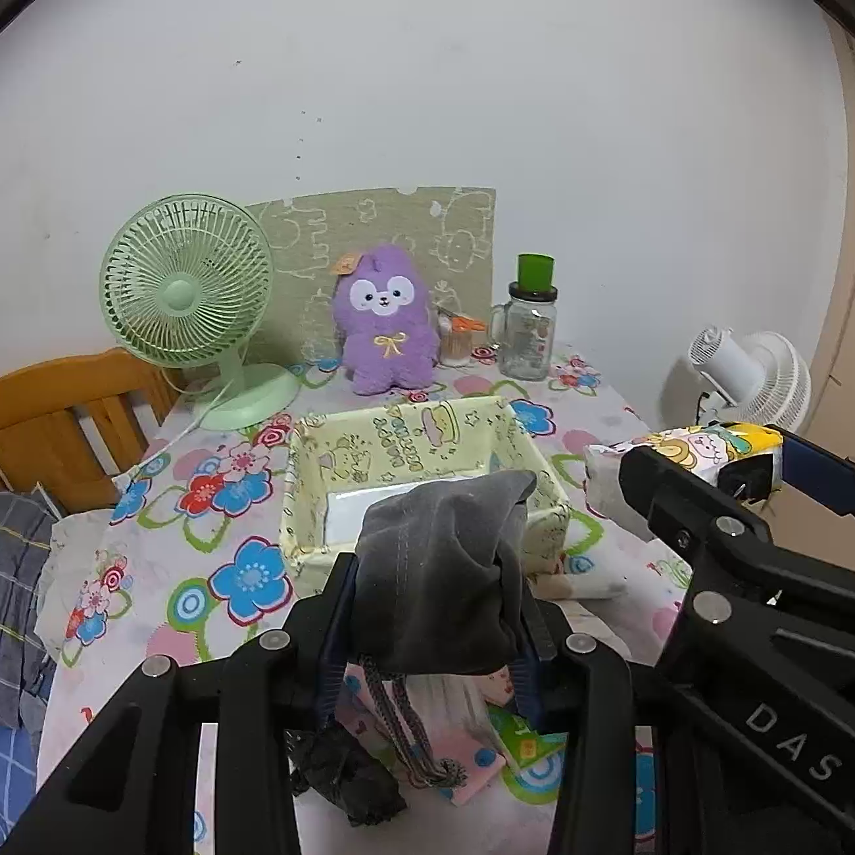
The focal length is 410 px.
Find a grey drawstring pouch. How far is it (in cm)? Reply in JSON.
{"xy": [439, 573], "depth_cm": 8.5}
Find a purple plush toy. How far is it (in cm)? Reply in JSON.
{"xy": [387, 323], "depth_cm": 53.4}
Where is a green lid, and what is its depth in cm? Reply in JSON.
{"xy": [537, 272], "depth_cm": 50.2}
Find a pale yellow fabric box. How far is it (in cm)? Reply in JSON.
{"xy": [413, 438], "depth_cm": 37.8}
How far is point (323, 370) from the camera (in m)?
0.643
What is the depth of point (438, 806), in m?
0.189
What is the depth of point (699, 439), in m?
0.116
